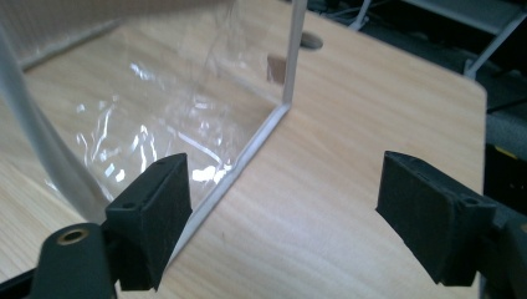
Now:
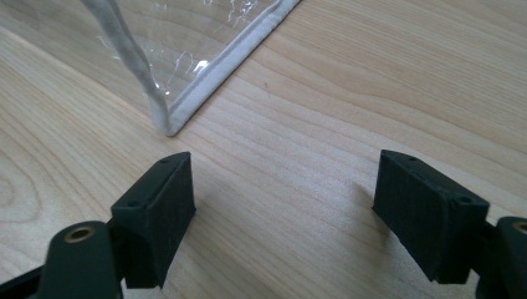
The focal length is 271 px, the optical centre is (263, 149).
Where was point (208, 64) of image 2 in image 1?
hidden
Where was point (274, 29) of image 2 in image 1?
[231, 184]
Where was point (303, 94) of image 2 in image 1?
[248, 242]
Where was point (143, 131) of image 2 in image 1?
hidden
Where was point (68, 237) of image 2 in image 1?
on the gripper
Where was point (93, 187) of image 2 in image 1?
out of view
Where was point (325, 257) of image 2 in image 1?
out of view
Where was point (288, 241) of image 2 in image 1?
out of view
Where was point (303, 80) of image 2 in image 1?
[249, 230]
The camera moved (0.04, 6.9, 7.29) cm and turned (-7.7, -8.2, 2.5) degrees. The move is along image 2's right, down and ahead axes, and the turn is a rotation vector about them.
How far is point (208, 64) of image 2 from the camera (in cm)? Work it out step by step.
Match in image 1: hidden, so can't triangulate
Estimated depth: about 14.2 cm
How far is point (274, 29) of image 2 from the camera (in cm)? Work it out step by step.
Match in image 1: (231, 184)
Lens distortion: small
Corrected for the turn = (231, 184) rotated by (7.7, 8.2, -2.5) degrees = (271, 148)
Parallax in y = 148 - 29 = 119 px
Pixels from centre = 148 - 149 = -1 px
Depth = (focal length * move down - pixels from centre * move ahead) / parallax = (271 * 6.9 - (-1) * 7.29) / 119 = (1869.9 - (-7.29)) / 119 = 1877.19 / 119 = 15.8 cm
